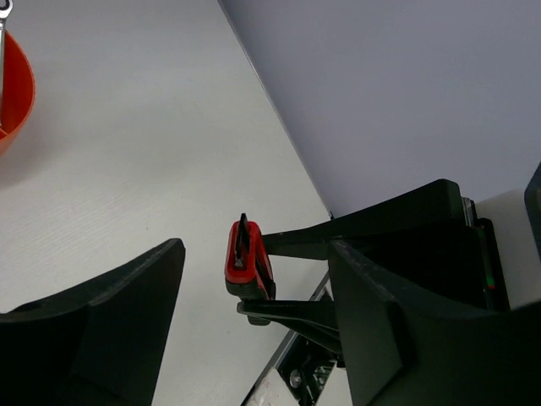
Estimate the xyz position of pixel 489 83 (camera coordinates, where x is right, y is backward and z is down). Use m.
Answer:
(0.366, -0.536, -0.205)

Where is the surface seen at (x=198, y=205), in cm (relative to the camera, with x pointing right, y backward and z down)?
(-10.4, -50.2, -0.3)

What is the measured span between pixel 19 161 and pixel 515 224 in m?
0.431

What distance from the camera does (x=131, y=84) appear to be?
0.465 meters

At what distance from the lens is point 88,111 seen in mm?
413

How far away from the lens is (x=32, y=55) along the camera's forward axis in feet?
1.249

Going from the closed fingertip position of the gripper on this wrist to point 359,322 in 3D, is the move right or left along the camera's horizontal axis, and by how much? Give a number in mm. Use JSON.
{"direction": "right", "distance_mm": 33}

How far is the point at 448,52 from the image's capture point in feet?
1.783

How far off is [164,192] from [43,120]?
16.4cm

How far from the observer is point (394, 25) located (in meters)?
0.564

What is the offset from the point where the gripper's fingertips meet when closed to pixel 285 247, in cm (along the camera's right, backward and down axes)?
(1.6, -4.8, 0.6)

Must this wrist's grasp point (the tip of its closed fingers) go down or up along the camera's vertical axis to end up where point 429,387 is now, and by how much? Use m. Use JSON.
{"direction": "down", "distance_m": 0.016}

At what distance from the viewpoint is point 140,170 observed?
0.448 metres

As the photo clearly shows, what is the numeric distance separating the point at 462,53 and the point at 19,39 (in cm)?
62.8

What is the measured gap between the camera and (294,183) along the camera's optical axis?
690mm

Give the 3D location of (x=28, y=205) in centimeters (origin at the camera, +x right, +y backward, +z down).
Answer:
(-25.2, -34.5, -0.3)

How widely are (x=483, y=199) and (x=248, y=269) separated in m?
0.641

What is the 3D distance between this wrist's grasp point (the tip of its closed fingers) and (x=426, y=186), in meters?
0.092

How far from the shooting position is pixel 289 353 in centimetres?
56.1

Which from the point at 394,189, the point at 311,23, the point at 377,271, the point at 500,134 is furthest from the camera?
the point at 394,189

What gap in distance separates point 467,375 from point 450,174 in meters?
0.674

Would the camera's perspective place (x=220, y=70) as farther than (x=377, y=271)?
Yes

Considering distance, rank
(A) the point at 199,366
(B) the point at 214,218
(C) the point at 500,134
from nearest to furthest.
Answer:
(A) the point at 199,366
(B) the point at 214,218
(C) the point at 500,134

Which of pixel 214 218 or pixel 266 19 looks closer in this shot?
pixel 214 218

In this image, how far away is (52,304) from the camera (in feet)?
0.248

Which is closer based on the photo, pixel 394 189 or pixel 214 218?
pixel 214 218

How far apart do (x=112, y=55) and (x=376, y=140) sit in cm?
49.8
